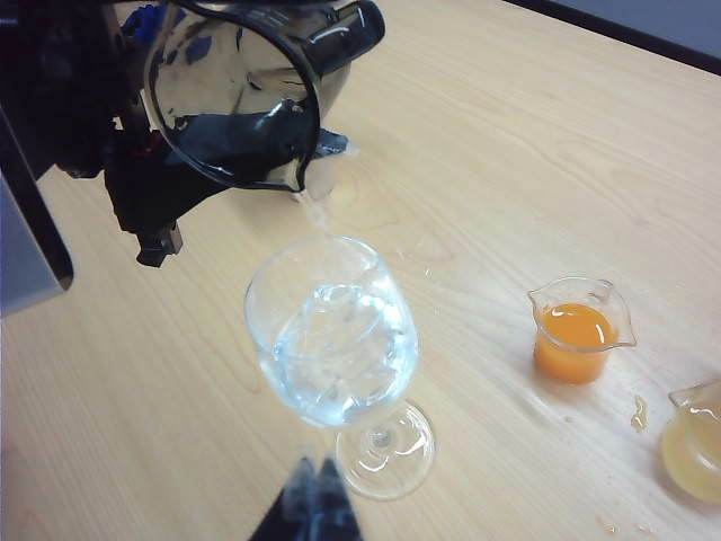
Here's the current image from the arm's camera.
<question>Give the depth of the measuring cup at x=581, y=318 relative to the camera. Measure in cm. Answer in a sentence.</question>
<answer>The range from the camera to the measuring cup at x=581, y=318 is 36.5 cm.</answer>
<question>How far should the hand move laterally to line up with the measuring cup at x=581, y=318 in cm? Answer in a sentence.</question>
<answer>Taken left-right from the claw, the measuring cup at x=581, y=318 is located 15.7 cm right.</answer>
